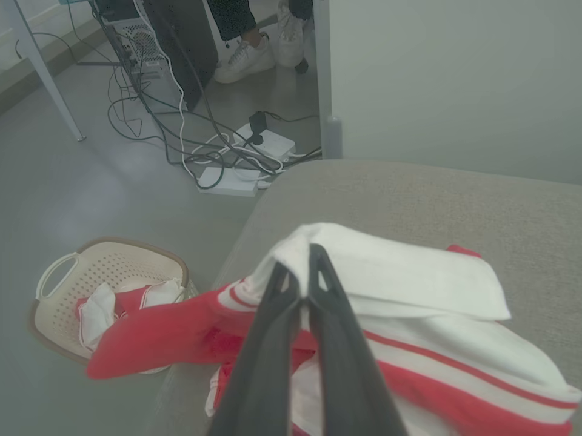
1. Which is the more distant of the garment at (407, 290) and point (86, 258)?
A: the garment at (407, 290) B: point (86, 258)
B
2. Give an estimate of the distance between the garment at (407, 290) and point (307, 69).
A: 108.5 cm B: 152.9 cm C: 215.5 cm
B
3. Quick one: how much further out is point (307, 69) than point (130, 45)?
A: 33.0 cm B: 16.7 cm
A
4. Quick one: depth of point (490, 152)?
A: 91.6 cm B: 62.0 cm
B
